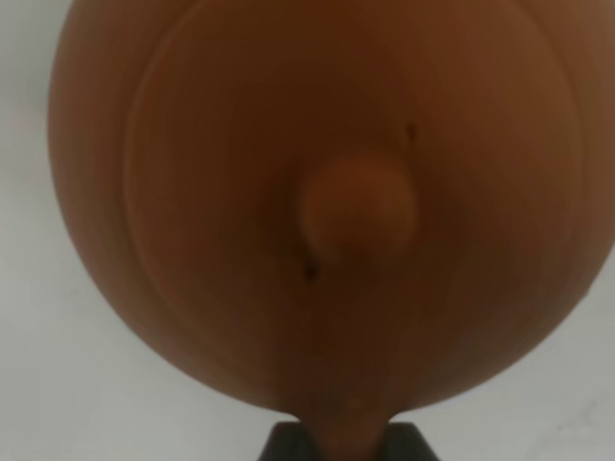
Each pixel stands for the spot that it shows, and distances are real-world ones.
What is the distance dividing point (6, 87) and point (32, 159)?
0.019 meters

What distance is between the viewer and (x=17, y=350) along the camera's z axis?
0.717ft

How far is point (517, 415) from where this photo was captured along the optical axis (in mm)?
210

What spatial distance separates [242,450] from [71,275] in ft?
0.237

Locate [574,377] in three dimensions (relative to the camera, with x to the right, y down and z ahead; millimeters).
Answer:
(74, 41, 204)

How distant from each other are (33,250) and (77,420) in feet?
0.181

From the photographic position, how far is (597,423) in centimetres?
20.9

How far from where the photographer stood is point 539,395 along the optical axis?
0.680 feet

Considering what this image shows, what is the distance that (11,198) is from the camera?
201 millimetres

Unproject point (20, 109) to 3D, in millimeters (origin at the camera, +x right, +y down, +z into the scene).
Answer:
(-73, -31, 192)

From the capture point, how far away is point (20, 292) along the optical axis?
0.212 meters

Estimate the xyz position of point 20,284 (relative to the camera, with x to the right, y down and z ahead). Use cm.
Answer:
(-8.0, 1.5, 21.1)

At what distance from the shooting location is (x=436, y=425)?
215 mm

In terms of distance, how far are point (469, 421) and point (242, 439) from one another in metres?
0.067

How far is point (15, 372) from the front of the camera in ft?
0.726

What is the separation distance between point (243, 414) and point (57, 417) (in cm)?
5.7

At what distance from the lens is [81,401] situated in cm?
22.3
